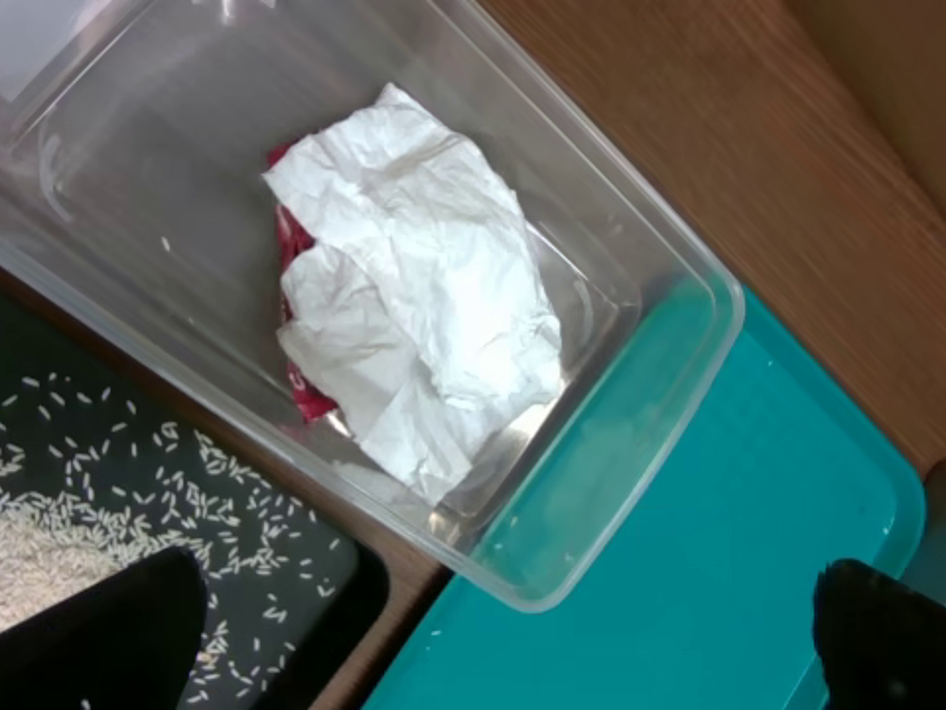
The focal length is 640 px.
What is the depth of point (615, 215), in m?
0.339
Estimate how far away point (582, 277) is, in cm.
38.6
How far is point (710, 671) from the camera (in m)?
0.442
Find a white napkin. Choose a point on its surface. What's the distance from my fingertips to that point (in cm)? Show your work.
Where the fingertips would meet: at (507, 583), depth ≈ 9.5 cm
White napkin: at (420, 334), depth ≈ 30.4 cm
Ahead = object depth - fingertip depth = 30.4 - 9.5 = 20.9 cm
Right of the fingertips ≈ -4.3 cm
Down from the fingertips ≈ -4.5 cm
Total distance = sqrt(ahead^2 + right^2 + down^2) = sqrt(20.9^2 + (-4.3)^2 + (-4.5)^2) = 21.8 cm
